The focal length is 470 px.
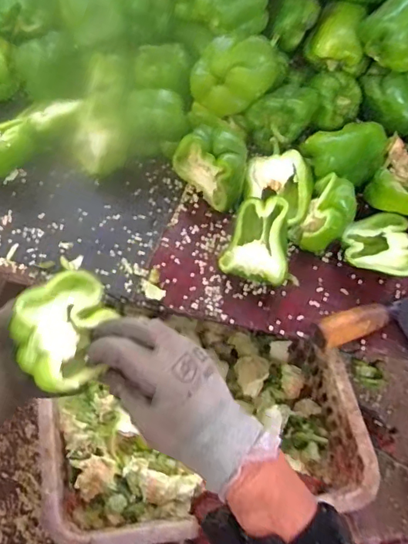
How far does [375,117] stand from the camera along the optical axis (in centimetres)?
66.6

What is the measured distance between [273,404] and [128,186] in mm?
342

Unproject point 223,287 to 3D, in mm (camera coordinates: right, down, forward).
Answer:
(20, 17, 597)

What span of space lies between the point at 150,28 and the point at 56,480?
61.2cm

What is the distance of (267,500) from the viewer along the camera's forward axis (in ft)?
1.15

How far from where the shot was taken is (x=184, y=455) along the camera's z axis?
0.35 m

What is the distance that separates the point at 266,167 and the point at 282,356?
0.842ft

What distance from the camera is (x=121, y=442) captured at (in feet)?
1.90

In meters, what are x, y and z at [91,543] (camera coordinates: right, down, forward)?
(-0.117, 0.271, 0.483)

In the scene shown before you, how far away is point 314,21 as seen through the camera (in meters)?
0.66

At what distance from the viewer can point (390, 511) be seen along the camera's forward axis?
0.79 m

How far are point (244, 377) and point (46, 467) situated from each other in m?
0.27

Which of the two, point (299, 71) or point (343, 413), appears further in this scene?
point (299, 71)

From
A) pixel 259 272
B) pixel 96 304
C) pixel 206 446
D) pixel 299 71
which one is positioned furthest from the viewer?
pixel 299 71

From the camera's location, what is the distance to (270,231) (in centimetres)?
57.4

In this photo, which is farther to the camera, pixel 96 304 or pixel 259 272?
pixel 259 272

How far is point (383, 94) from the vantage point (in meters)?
0.64

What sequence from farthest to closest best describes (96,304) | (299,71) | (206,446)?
1. (299,71)
2. (96,304)
3. (206,446)

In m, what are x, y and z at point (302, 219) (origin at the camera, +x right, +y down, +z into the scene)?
(0.119, -0.069, 0.606)

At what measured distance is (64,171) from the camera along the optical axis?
64.0cm

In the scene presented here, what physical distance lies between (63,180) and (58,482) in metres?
0.38

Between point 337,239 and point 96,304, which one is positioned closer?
point 96,304

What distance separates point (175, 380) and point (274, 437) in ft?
0.29
